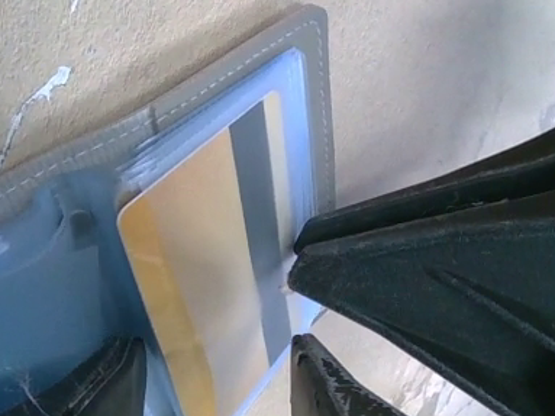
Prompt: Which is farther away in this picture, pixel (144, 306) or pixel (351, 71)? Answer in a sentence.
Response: In this photo, of pixel (144, 306) and pixel (351, 71), the more distant one is pixel (351, 71).

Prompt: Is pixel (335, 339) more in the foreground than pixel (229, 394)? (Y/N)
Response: N

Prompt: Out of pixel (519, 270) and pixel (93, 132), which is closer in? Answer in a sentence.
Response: Between pixel (519, 270) and pixel (93, 132), the one that comes first in depth is pixel (93, 132).

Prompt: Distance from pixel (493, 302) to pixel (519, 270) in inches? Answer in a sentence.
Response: Pixel (519, 270) and pixel (493, 302) are 0.4 inches apart.

